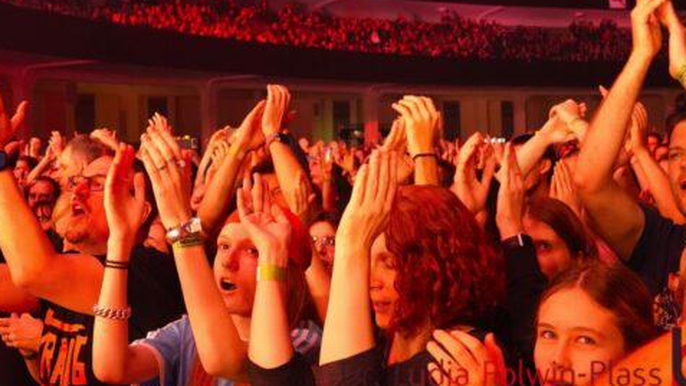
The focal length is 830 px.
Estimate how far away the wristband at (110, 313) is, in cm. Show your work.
Edges: (93, 310), (132, 314)
Physical span ~ 6.8 cm
Span in the image = sqrt((132 - 93)**2 + (314 - 310)**2) = 39 px
Distance = focal length * physical span / span in the image = 830 * 6.8 / 39 = 144.7 cm
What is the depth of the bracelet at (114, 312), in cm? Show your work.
Edges: (93, 310), (132, 314)
Physical span ~ 6.8 cm
Span in the image = sqrt((132 - 93)**2 + (314 - 310)**2) = 39 px
Distance = focal length * physical span / span in the image = 830 * 6.8 / 39 = 144.7 cm
